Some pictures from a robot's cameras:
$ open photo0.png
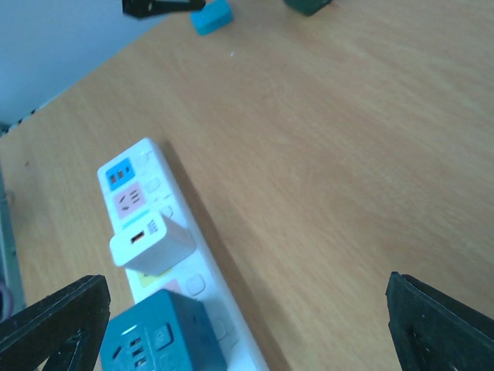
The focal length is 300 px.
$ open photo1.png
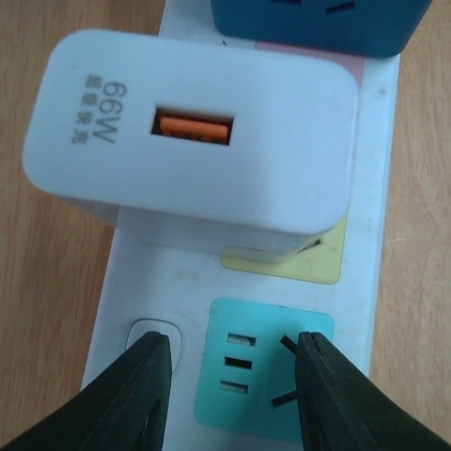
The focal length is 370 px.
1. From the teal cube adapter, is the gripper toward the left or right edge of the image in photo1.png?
left
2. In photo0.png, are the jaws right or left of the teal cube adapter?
right
